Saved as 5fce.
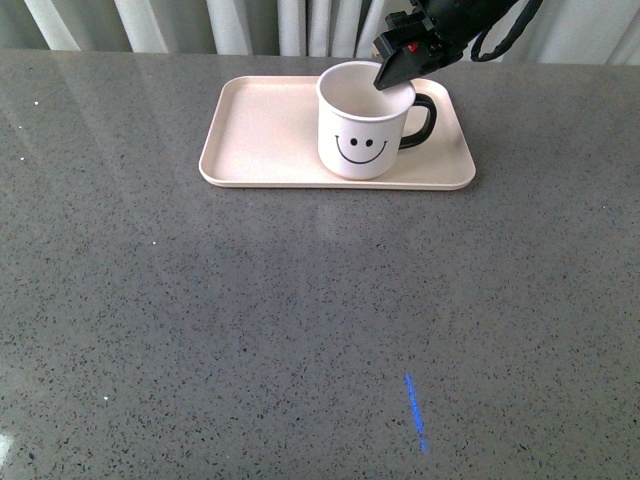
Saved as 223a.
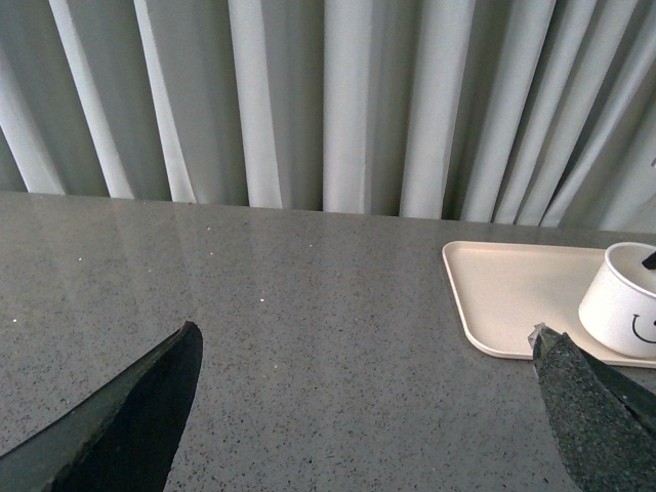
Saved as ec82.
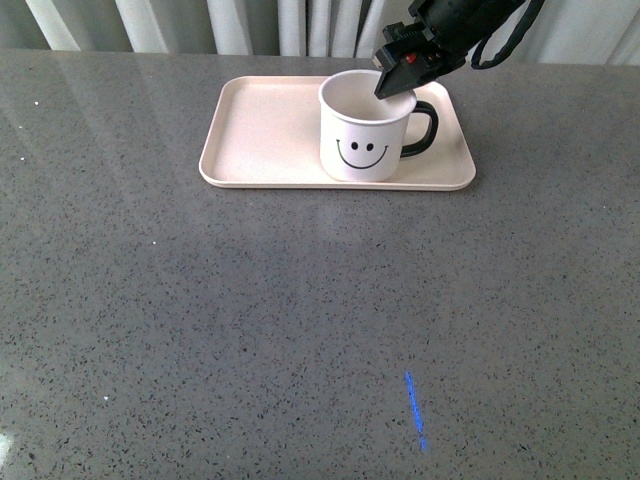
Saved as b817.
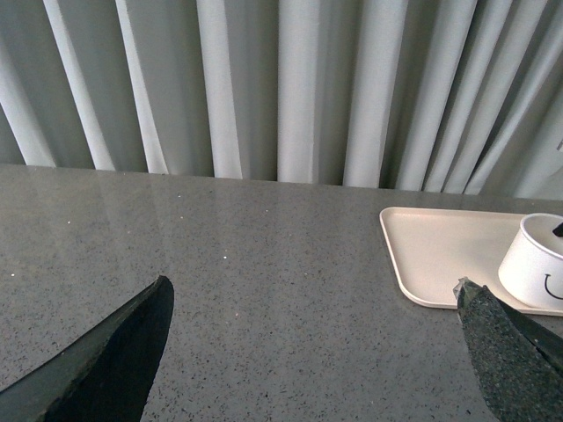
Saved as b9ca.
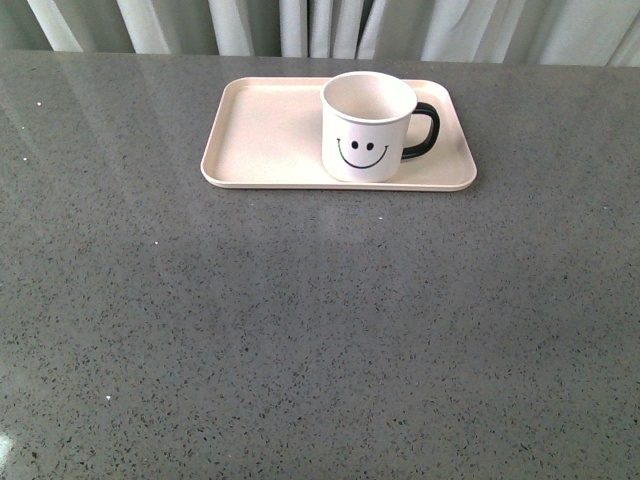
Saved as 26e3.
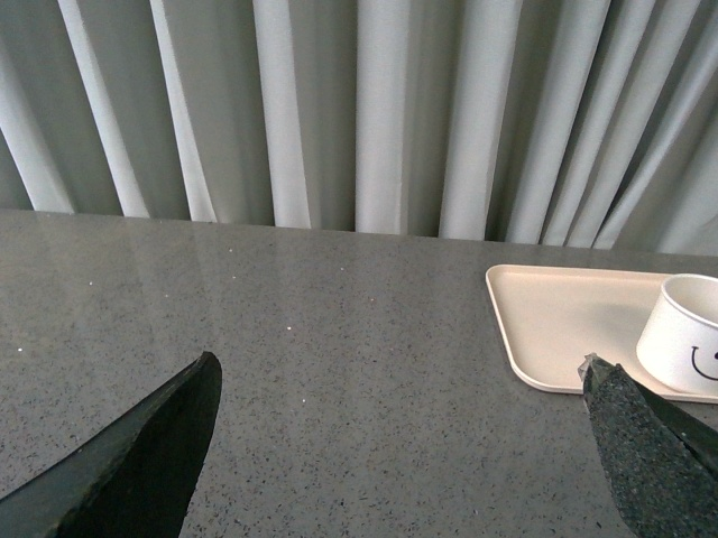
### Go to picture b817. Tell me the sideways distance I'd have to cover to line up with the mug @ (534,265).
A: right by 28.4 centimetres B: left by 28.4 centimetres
A

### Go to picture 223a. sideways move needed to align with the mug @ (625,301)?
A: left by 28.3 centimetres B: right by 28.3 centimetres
B

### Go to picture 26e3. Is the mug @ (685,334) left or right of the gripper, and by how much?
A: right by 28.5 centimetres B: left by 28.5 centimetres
A

